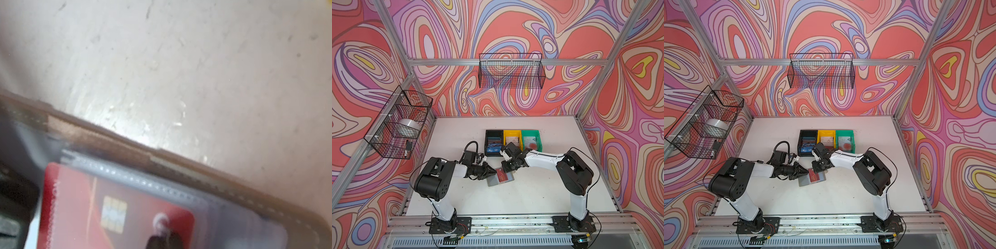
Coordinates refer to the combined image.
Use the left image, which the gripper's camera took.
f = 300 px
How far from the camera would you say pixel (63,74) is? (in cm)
11.3 cm

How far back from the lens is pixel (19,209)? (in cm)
11.4 cm

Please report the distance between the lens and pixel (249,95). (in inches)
3.7 in

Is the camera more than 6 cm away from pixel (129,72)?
yes

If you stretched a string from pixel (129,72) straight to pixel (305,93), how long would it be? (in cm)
5.7 cm

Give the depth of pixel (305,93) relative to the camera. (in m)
0.088 m

